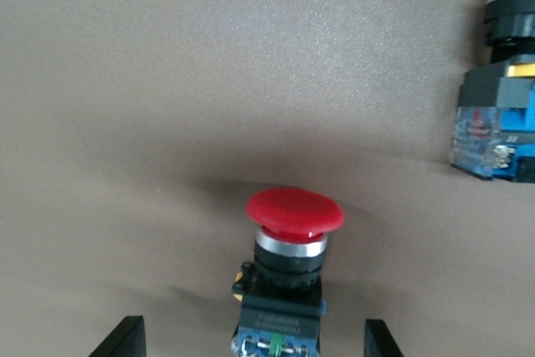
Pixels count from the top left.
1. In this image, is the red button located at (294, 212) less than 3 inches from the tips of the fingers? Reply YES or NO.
YES
